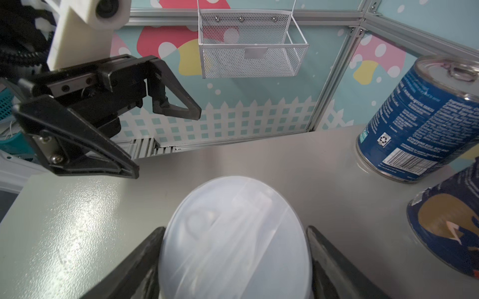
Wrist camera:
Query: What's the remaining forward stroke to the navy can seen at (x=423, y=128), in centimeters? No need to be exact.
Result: 9
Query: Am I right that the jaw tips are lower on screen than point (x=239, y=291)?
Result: no
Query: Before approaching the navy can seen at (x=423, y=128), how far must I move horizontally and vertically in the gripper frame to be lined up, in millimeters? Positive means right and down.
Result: [+186, -26]
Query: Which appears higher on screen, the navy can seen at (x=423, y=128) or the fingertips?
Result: the navy can seen at (x=423, y=128)
